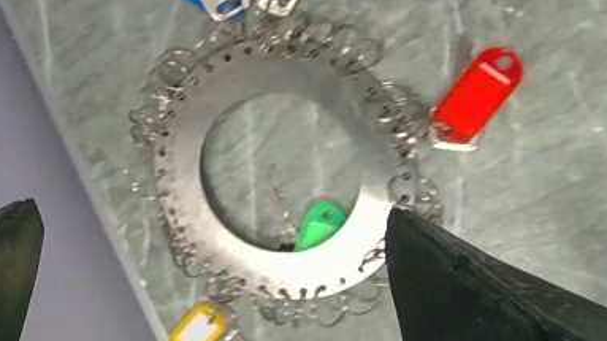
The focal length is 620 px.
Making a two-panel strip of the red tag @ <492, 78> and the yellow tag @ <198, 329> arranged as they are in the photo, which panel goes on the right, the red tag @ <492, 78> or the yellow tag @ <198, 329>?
the red tag
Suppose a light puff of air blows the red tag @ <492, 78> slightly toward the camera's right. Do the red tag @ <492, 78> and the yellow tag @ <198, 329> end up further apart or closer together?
further apart
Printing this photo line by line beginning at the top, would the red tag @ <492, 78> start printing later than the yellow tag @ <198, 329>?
no
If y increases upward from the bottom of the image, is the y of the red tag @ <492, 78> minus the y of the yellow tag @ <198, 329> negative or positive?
positive
